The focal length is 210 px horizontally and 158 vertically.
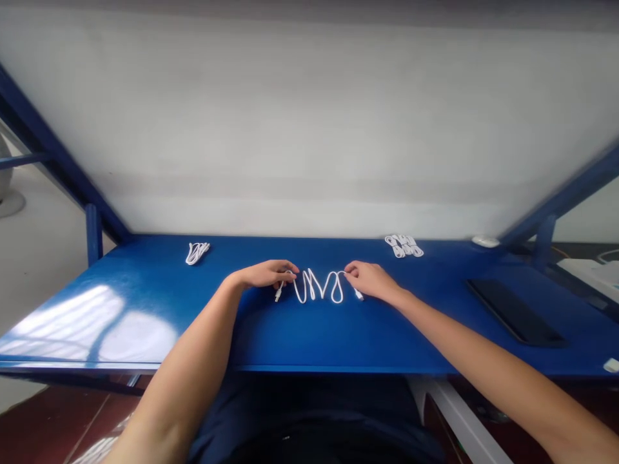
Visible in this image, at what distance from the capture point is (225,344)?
298 mm

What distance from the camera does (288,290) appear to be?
0.43 m

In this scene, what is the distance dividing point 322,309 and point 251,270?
6.83 inches

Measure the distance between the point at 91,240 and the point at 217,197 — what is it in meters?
0.38

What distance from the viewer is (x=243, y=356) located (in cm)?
33.1

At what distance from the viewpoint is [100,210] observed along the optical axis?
48.7cm

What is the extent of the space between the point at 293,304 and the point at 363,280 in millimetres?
153

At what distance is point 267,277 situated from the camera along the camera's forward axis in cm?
36.9

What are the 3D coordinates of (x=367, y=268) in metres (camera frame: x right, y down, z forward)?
(0.117, 0.098, 0.438)

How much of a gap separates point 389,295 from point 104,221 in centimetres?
73.1

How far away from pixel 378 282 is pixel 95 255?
71.1 cm

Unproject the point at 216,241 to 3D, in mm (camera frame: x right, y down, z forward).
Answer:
(-274, 37, 584)

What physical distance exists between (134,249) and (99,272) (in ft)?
0.35

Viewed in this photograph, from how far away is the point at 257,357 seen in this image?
1.086ft

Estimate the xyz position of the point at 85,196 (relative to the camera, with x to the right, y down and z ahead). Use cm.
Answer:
(-54.9, -11.6, 45.4)

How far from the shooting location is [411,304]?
37.6 centimetres

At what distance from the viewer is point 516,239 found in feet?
2.29

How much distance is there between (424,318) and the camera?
0.35 metres
